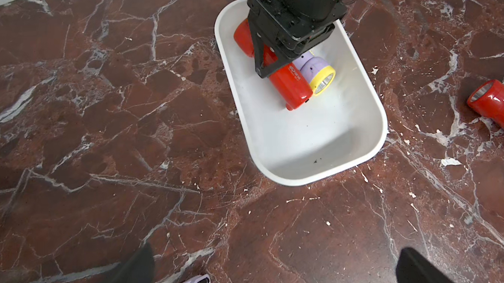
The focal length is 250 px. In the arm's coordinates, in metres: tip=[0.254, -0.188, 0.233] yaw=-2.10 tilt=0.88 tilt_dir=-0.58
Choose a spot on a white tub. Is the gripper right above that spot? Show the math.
White tub: at (307, 143)
Where the gripper would land: (265, 243)
Error right in the picture: about 0.056 m
Error up in the picture: about 0.116 m
Picture right, in the arm's axes = (cos(yaw), sin(yaw)) = (cos(-2.10), sin(-2.10)) = (-0.505, -0.863)
Picture up, in the arm's axes = (-sin(yaw), cos(yaw)) = (0.863, -0.505)
Move = error right * picture right + error up * picture up = 0.056 * (-0.505, -0.863) + 0.116 * (0.863, -0.505) = (0.072, -0.107) m
Goal = tip + move = (0.254, -0.188) + (0.072, -0.107) = (0.326, -0.295) m
Distance to move = sqrt(0.072^2 + (-0.107)^2) = 0.129 m
Lined up (within 0.02 m)? 0.129 >= 0.02, so no
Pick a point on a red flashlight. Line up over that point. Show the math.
Red flashlight: at (492, 101)
Where the gripper would land: (265, 243)
Error right in the picture: about 0.307 m
Error up in the picture: about 0.163 m
Picture right, in the arm's axes = (cos(yaw), sin(yaw)) = (cos(-2.10), sin(-2.10)) = (-0.505, -0.863)
Picture up, in the arm's axes = (-sin(yaw), cos(yaw)) = (0.863, -0.505)
Move = error right * picture right + error up * picture up = 0.307 * (-0.505, -0.863) + 0.163 * (0.863, -0.505) = (-0.014, -0.347) m
Goal = tip + move = (0.254, -0.188) + (-0.014, -0.347) = (0.240, -0.535) m
Distance to move = sqrt((-0.014)^2 + (-0.347)^2) = 0.347 m
Lined up before the move (within 0.02 m)? 0.347 >= 0.02, so no
